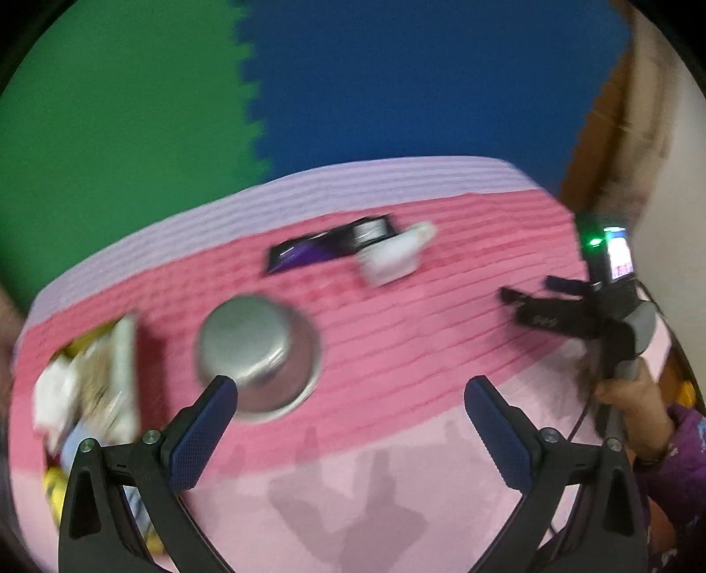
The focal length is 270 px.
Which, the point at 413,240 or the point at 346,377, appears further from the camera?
the point at 413,240

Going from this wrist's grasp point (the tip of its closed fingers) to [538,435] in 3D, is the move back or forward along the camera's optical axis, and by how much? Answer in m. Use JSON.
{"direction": "back", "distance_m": 0.068}

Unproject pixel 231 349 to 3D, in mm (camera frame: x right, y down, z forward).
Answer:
(-96, 40, 202)

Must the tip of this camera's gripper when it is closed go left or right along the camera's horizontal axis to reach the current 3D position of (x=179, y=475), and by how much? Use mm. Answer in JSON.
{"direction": "left", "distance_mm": 51}

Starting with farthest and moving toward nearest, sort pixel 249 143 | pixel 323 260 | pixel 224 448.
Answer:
pixel 249 143 > pixel 323 260 > pixel 224 448

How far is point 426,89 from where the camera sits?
0.388 m

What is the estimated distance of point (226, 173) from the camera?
408mm

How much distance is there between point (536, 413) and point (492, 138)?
0.606m

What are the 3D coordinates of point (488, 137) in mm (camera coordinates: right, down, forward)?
(326, -385, 503)

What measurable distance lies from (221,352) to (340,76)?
44.5cm

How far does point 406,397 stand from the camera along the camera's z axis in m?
0.219

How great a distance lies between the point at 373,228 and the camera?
0.308 m

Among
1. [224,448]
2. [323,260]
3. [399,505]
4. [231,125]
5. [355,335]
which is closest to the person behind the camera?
[399,505]

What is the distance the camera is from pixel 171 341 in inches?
10.00

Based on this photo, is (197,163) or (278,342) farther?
(197,163)

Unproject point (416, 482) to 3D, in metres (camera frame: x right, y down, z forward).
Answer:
(0.051, 0.144, 0.173)

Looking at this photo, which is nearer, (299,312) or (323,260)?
(299,312)

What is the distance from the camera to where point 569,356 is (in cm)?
23.0

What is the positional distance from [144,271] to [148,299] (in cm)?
7.1

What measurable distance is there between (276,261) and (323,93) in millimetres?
307

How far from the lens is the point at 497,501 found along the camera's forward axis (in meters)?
0.153

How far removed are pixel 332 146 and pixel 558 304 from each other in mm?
440

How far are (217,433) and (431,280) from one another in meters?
0.268

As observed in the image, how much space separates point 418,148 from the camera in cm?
49.0

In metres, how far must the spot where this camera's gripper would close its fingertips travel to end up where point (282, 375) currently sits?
0.097

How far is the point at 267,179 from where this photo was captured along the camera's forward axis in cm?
45.2

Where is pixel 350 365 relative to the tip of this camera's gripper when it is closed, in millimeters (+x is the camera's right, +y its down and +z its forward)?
(0, 25, 110)
